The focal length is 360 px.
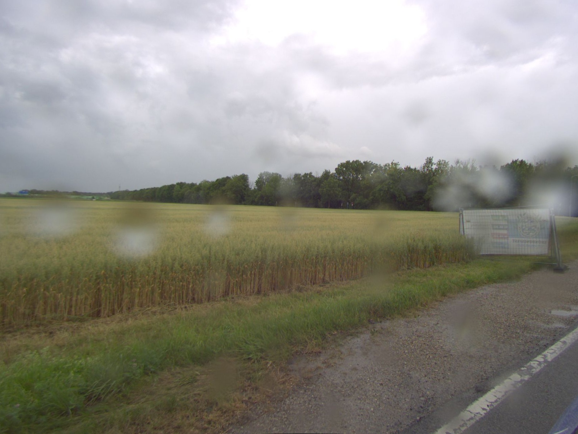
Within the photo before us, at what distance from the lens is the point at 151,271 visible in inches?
246

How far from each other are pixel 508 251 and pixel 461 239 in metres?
2.62

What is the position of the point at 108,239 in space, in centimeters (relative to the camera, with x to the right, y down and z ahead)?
(-396, 49, 807)

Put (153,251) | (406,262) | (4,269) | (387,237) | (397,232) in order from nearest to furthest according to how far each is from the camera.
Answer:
(4,269) → (153,251) → (406,262) → (387,237) → (397,232)

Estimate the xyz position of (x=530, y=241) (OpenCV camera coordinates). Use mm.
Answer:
(9393, 921, 13508)

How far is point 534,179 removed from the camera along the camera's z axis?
70.8 m

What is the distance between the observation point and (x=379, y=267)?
10.0 m

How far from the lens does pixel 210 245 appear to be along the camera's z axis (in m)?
7.85

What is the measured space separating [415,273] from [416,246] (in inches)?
85.5

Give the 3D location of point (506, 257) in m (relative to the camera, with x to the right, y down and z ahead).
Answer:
(8.15, 1.47, 13.09)

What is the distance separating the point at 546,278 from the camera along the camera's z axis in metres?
9.01

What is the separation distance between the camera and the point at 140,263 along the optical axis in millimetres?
6188

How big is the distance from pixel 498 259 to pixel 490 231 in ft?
5.11

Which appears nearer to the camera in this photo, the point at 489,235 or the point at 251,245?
the point at 251,245

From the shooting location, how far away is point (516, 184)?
7339cm

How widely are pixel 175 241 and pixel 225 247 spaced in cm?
142

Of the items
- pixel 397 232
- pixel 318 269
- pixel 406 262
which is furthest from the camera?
pixel 397 232

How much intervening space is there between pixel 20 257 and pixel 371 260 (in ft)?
25.6

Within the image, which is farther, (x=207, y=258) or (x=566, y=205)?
(x=566, y=205)

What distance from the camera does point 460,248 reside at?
1266cm

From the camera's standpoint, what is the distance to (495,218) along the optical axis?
13.7 meters

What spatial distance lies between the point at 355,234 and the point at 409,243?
1786 millimetres

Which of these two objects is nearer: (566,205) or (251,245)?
(251,245)
